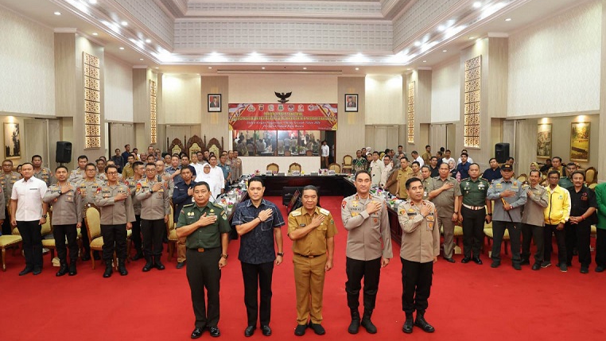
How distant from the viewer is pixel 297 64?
1681 cm

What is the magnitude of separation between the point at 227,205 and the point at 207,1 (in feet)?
31.5

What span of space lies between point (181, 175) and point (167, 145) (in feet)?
44.4

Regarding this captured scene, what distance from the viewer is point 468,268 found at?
6.80 metres

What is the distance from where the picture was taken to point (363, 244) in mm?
4450

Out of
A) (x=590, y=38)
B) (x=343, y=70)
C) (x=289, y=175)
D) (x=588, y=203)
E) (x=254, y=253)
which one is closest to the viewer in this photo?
(x=254, y=253)

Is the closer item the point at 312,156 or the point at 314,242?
the point at 314,242

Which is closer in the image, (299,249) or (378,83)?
(299,249)

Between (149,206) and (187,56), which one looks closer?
(149,206)

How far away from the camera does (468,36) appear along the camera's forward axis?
1233cm

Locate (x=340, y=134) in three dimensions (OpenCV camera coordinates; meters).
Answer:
(1.63, -1.55, 19.74)

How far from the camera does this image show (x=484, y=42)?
1234 centimetres

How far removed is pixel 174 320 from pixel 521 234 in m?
5.34

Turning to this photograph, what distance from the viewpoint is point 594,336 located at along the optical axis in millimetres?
4497

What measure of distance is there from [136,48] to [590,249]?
12.5m

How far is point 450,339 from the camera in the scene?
4446 mm

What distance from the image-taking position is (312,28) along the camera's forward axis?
15982mm

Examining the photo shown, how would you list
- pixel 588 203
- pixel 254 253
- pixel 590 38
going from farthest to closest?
pixel 590 38 > pixel 588 203 > pixel 254 253

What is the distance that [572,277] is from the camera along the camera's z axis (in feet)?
20.8

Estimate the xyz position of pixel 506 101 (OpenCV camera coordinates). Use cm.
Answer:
(549, -187, 1238)

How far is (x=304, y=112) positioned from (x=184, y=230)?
15.2 metres

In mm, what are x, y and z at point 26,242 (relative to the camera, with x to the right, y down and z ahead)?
(-3957, 1025, 6509)

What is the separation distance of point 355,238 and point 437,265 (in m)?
2.96
